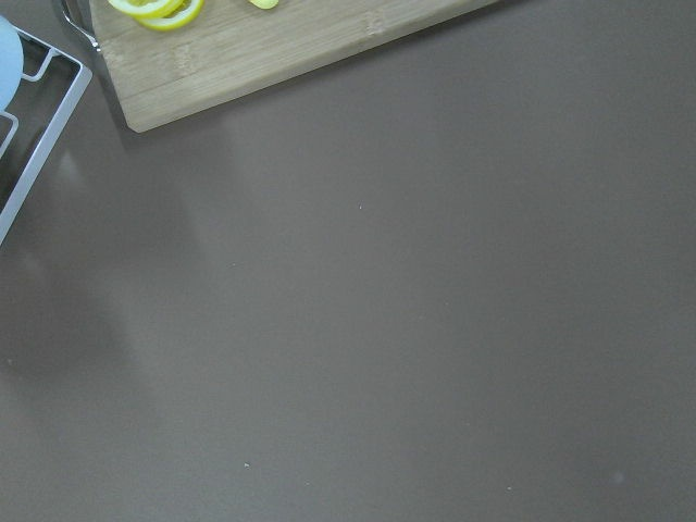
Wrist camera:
Query: the depth at the spot at pixel (514, 293)? Use centimeters. Just the number.
Result: 36.4
Query: Please tell me the depth of the spot at pixel (430, 285) as seen from the camera. Use centimeters. Just the number.
Result: 36.4
Query: Please report the distance between the lens and the spot at pixel (414, 464). Use centimeters. Just the number.
Result: 36.2
Query: Along the viewing direction, how far away is the spot at pixel (485, 134)? Use centimeters. Just the number.
Result: 36.6
